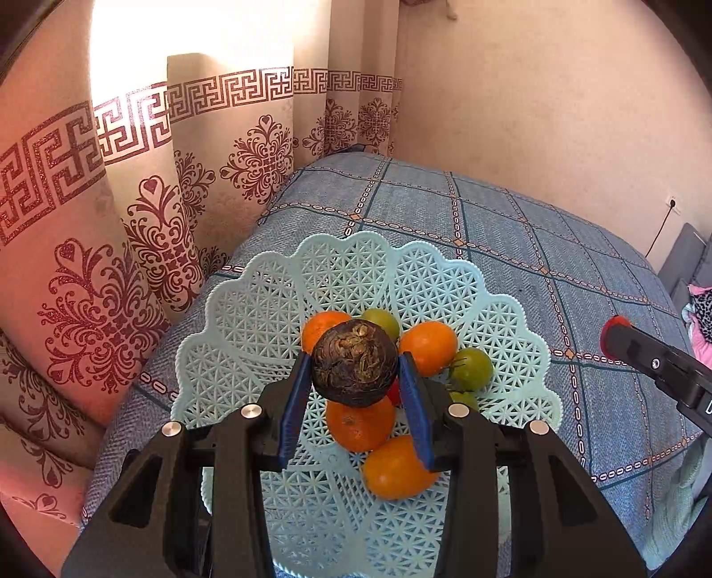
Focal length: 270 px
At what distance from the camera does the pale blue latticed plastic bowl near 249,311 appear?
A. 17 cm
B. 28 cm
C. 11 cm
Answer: A
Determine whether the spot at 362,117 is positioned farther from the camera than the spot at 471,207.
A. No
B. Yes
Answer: B
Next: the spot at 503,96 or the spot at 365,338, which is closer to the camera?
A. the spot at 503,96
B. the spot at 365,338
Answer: B
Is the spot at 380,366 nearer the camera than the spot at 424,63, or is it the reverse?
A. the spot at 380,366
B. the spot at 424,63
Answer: A
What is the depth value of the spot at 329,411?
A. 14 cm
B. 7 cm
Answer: A
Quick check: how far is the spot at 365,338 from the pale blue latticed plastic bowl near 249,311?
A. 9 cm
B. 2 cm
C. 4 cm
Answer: A
